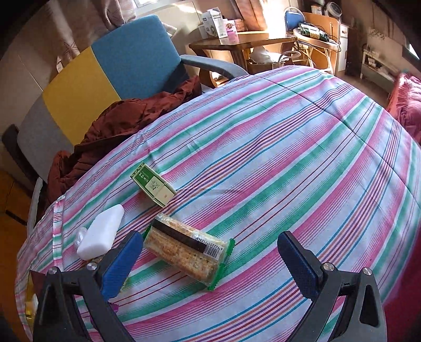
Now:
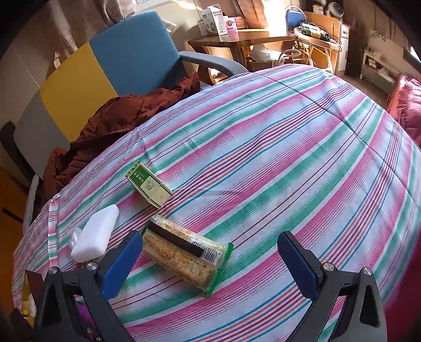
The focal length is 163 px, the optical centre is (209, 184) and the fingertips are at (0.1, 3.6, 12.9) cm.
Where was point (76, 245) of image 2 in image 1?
[82, 244]
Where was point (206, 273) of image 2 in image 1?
[209, 268]
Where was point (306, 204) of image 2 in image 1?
[305, 201]
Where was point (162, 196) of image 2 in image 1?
[166, 195]
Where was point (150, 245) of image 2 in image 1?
[155, 242]
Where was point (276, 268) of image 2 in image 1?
[276, 263]
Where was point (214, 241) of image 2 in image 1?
[217, 238]
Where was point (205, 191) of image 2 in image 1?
[207, 190]
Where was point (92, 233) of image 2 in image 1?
[97, 232]
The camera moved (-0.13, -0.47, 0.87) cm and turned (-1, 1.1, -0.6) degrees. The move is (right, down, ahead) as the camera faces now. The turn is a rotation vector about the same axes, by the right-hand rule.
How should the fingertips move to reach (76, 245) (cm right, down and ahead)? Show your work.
Same point in image 1: (82, 244)
Lens distortion: too large to triangulate
Depth by eye ≈ 14.3 cm
Right of the camera ≈ -17.0 cm
Down from the camera ≈ 7.9 cm
Offset = (right, down, depth) - fingertips = (-17.0, 7.9, 14.3) - (0.1, 3.6, 12.9) = (-17.1, 4.3, 1.4) cm
Is that point where the fingertips would close? no
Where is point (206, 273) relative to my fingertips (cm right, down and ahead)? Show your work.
Same point in image 1: (209, 268)
Lens distortion: too large to triangulate
Depth by eye ≈ 14.1 cm
Right of the camera ≈ -0.3 cm
Down from the camera ≈ 8.7 cm
Offset = (right, down, depth) - fingertips = (-0.3, 8.7, 14.1) - (0.1, 3.6, 12.9) = (-0.4, 5.1, 1.2) cm
Is that point where the fingertips would close? no
